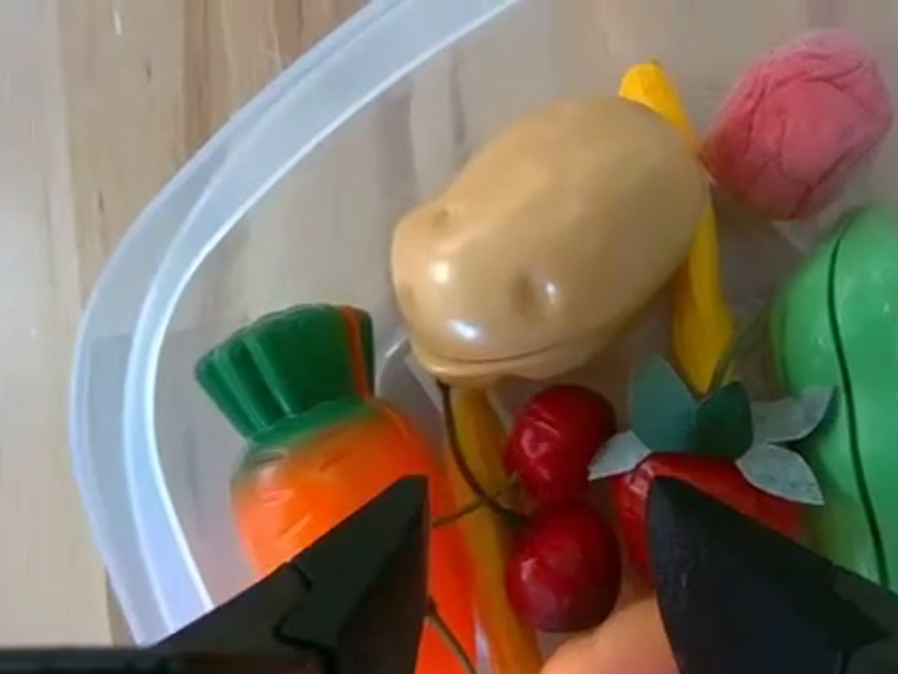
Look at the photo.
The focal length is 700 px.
Would cropping away the left half of the photo leave the green pod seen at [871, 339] in it? Format: JSON
Answer:
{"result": "yes"}
Which way, right or left in the image, would the dark red berry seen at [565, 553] be shoved if the pink ball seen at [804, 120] were pushed straight into it? Format: JSON
Answer:
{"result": "left"}
Which way, right or left, would the green pod travel in the picture if someone kicked it straight away from the dark red berry? Format: JSON
Answer:
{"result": "right"}
